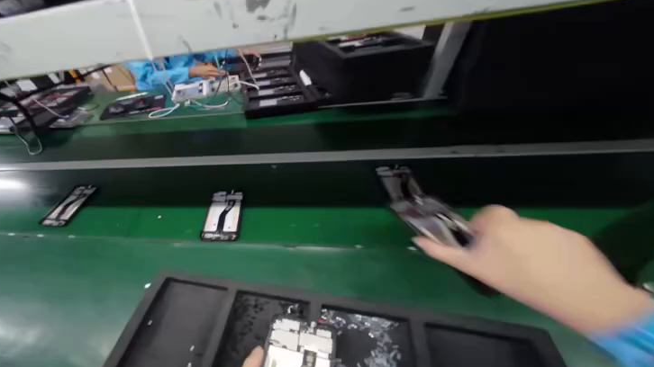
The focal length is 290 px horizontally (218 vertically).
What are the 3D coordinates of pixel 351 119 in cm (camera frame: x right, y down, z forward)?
(6.8, -28.0, 103.5)

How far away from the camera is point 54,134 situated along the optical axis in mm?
856

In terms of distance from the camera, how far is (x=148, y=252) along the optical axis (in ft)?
1.458

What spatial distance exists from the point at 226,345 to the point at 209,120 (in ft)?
2.782

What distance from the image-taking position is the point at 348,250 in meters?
0.511

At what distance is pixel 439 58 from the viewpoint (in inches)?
35.25

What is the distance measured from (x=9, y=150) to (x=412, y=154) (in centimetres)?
147.9

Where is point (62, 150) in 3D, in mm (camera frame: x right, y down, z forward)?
(-1073, -192, 922)

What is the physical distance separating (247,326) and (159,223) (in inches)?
12.55

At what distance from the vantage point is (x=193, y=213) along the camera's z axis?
0.576 m

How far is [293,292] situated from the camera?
0.405 m

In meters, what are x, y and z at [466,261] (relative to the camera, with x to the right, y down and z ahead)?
(0.125, 0.100, 0.333)

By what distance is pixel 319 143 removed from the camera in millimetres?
1244

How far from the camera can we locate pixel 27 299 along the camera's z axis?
0.348 m

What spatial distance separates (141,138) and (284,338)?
1063mm

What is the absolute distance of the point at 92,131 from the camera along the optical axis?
93.6 cm
